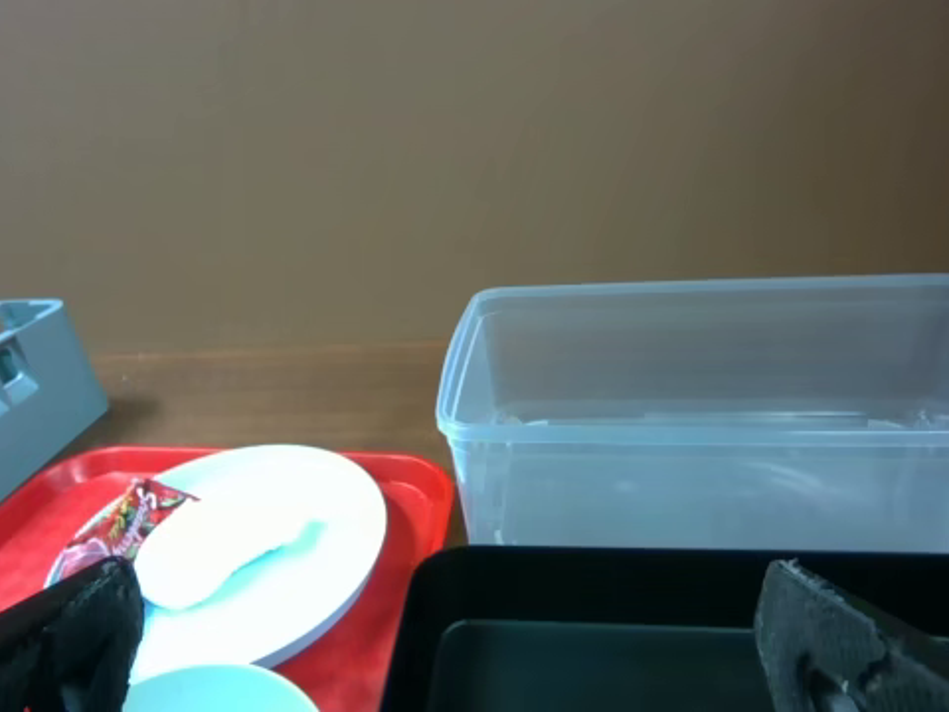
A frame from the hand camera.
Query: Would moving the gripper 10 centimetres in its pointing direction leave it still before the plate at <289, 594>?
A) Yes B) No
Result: A
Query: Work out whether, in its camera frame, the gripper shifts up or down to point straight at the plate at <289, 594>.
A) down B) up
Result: A
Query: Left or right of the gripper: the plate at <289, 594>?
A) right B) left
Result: B
